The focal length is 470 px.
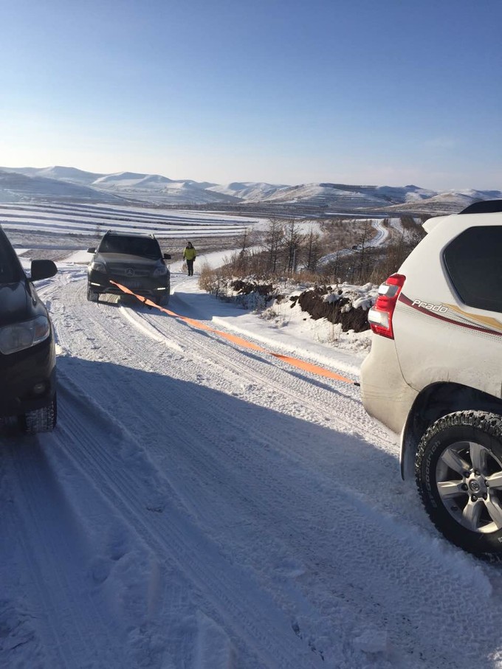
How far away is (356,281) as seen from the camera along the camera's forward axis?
1333 cm

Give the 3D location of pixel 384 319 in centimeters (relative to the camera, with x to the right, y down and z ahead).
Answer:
(95, -11, 329)

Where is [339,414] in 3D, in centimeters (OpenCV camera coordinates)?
(93, 84, 489)

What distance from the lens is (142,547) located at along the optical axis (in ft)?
8.40

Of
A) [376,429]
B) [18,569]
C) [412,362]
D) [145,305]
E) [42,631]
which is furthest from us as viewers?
[145,305]

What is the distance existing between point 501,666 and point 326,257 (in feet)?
159

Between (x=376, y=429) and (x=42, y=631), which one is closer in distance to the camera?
(x=42, y=631)

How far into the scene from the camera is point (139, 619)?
2109 millimetres

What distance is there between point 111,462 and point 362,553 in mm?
1966

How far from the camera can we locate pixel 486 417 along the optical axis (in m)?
2.55

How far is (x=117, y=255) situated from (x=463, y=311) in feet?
35.6

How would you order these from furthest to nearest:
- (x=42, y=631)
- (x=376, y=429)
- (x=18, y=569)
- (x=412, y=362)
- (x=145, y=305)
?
(x=145, y=305) → (x=376, y=429) → (x=412, y=362) → (x=18, y=569) → (x=42, y=631)

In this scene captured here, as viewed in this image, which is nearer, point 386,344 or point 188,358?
point 386,344

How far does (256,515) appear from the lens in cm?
304

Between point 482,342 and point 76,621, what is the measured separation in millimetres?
2501

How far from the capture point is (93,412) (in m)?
4.55

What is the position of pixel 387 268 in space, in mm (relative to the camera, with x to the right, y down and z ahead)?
(5387, -2585, 18297)

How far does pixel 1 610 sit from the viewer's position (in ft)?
6.95

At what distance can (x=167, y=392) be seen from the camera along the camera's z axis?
532 centimetres

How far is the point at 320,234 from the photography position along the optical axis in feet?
212

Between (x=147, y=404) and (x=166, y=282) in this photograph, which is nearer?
(x=147, y=404)

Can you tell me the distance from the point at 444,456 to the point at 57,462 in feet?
9.00

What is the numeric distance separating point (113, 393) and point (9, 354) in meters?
1.89
